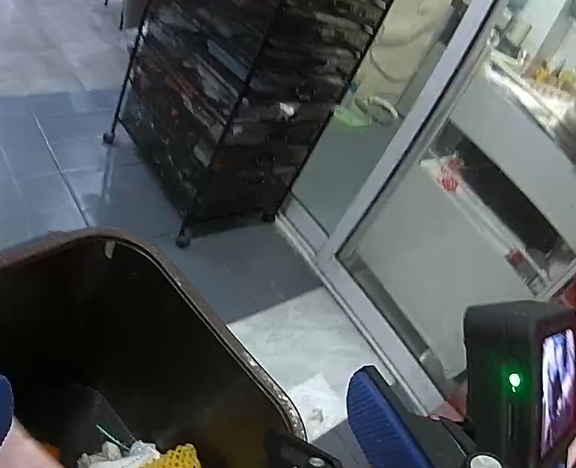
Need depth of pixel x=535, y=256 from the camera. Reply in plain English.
The depth at pixel x=535, y=256 is 964 mm.
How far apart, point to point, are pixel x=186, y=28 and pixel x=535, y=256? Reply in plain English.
The distance of pixel x=186, y=28 from pixel x=535, y=256 is about 992 mm.
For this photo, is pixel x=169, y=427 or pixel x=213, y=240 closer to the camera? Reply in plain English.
The nearer to the camera, of pixel x=169, y=427 and pixel x=213, y=240, is pixel x=169, y=427.
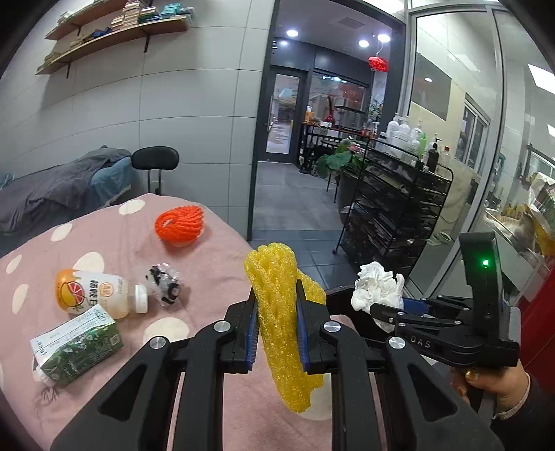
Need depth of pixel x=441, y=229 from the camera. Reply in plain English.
The depth at pixel x=441, y=229 is 1980 mm.
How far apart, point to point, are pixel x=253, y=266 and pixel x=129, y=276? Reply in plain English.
The distance of pixel x=253, y=266 from pixel x=129, y=276 is about 265 mm.
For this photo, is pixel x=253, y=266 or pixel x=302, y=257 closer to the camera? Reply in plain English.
The nearer to the camera, of pixel x=253, y=266 and pixel x=302, y=257, is pixel x=253, y=266.
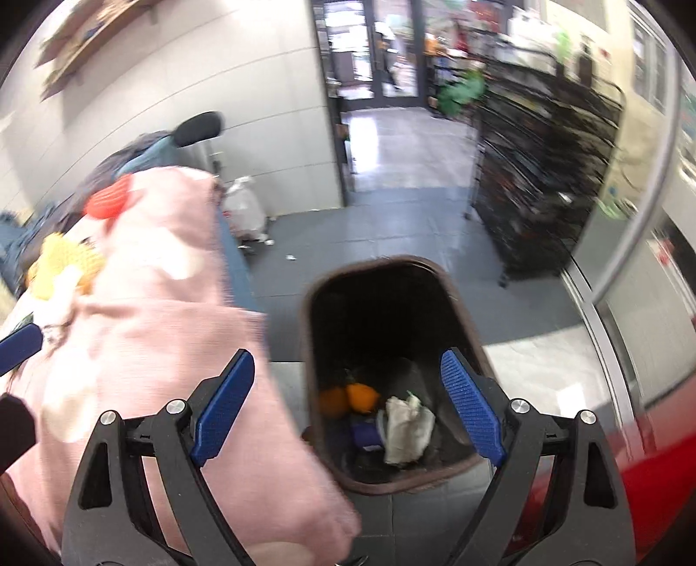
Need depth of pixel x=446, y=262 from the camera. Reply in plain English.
The depth at pixel x=446, y=262 is 1079 mm.
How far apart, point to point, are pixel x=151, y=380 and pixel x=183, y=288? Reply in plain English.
The distance of pixel x=151, y=380 from pixel x=183, y=288 is about 99 mm.
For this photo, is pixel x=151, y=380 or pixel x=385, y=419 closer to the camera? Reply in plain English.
The nearer to the camera, of pixel x=151, y=380 and pixel x=385, y=419, is pixel x=151, y=380.
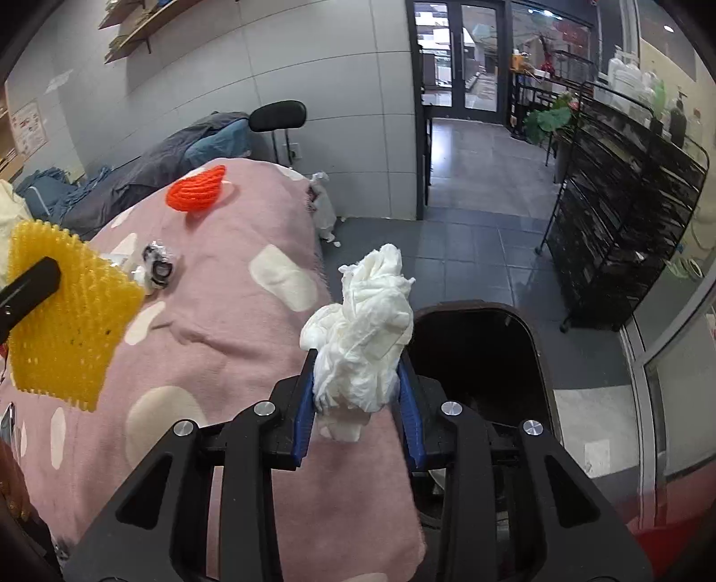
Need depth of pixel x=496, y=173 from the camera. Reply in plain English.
The depth at pixel x=496, y=173 is 2053 mm.
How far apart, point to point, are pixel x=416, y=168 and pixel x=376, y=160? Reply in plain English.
The distance of pixel x=416, y=168 from pixel x=376, y=160 is about 197 mm.
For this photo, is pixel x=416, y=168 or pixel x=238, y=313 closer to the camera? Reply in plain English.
The nearer to the camera, of pixel x=416, y=168 and pixel x=238, y=313, is pixel x=238, y=313.
